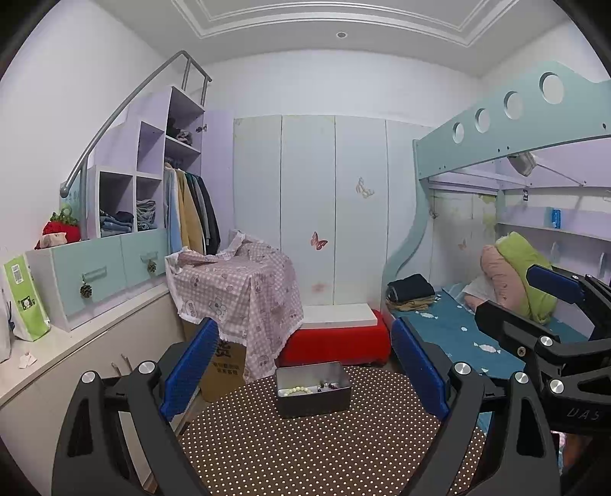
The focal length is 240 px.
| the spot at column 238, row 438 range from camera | 1 foot |
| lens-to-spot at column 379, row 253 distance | 6 feet |
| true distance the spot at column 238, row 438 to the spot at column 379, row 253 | 5 feet |
